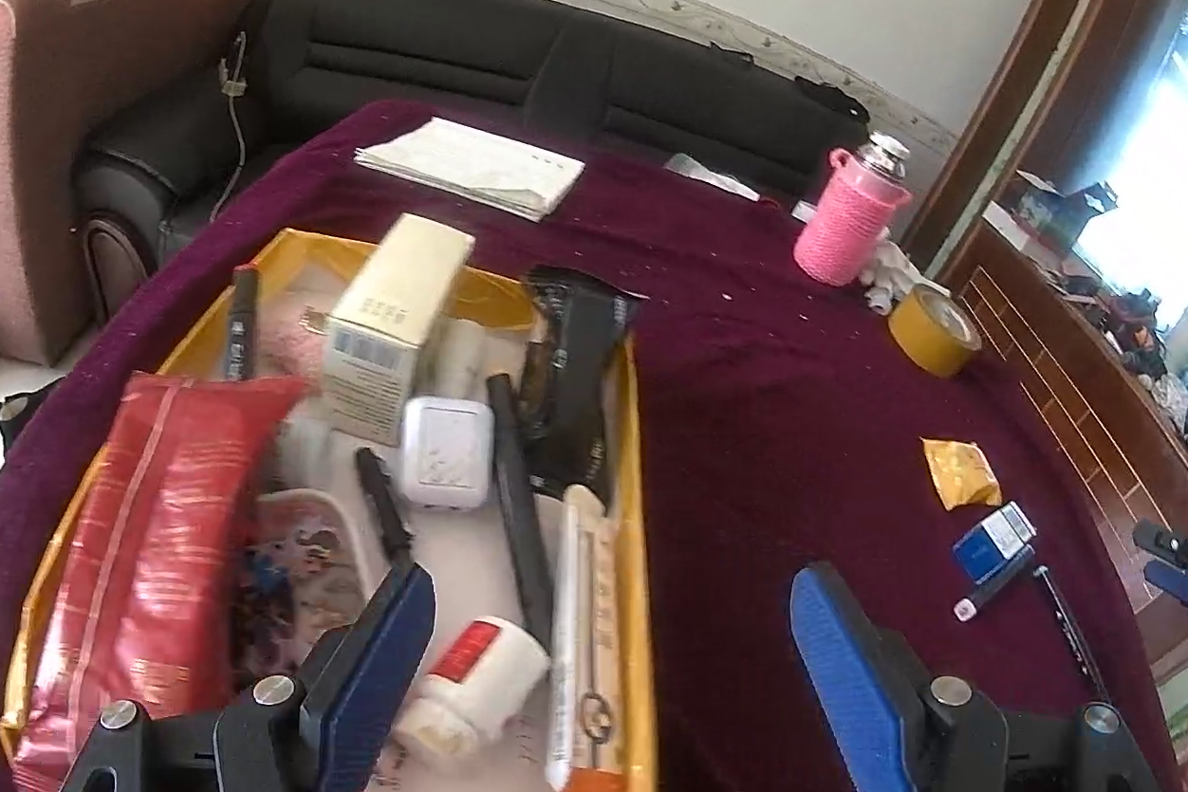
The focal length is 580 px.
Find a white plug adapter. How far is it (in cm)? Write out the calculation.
Position in the image: (445, 451)
Opposite edges: (441, 508), (450, 399)
Apparent size = √((450 − 441)² + (508 − 399)²) = 109 px
True size ≈ 4.8 cm
Distance from the camera = focal length × true size ÷ apparent size = 580 × 4.8 ÷ 109 = 25.5 cm
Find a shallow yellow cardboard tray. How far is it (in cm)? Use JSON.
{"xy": [640, 634], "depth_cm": 20.5}
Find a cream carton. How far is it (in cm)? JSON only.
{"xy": [391, 321], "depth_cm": 22.8}
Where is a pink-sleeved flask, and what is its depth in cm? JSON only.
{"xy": [853, 212], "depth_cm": 55.3}
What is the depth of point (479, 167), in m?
0.516
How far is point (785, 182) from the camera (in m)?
1.470
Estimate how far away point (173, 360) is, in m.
0.208
